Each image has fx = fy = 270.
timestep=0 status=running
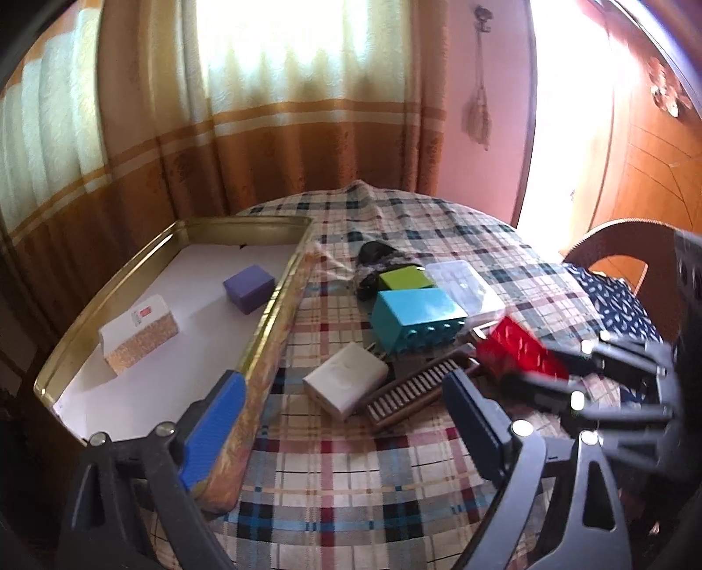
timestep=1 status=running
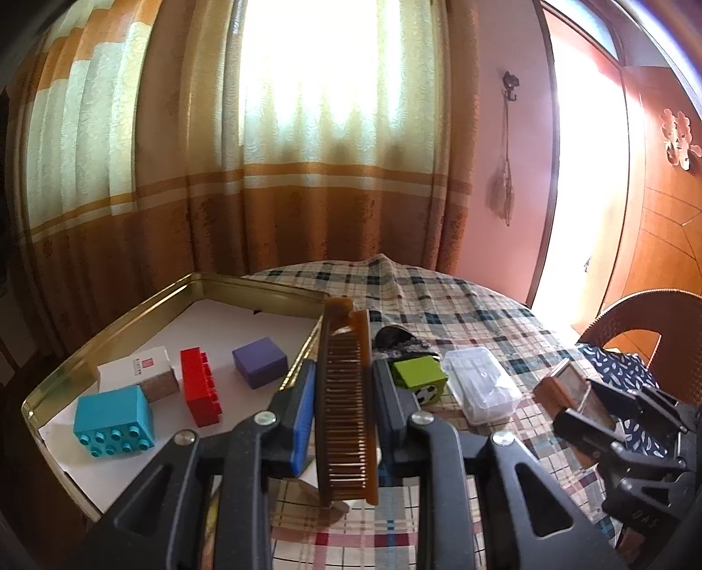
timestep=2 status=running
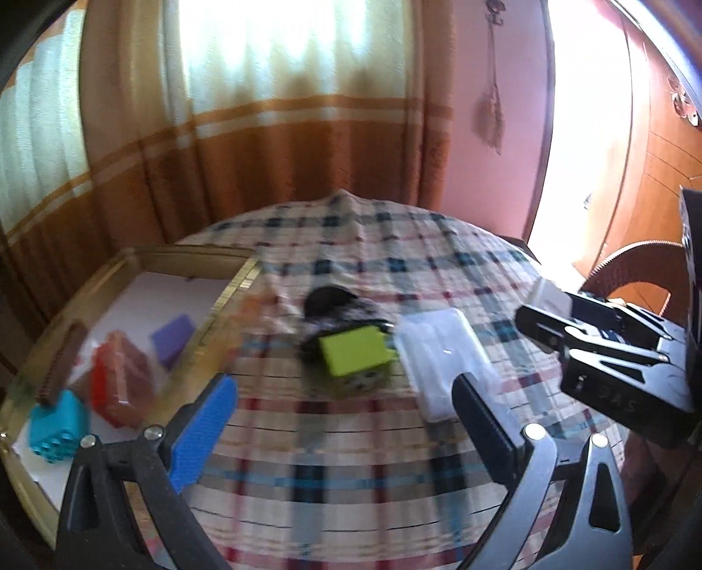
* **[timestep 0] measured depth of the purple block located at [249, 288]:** 23 cm
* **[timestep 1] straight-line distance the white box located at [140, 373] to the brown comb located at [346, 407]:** 18 cm
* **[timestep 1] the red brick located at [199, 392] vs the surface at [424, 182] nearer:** the red brick located at [199, 392]
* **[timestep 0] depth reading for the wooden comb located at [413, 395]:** 16 cm
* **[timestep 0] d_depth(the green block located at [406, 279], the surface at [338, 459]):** 9 cm
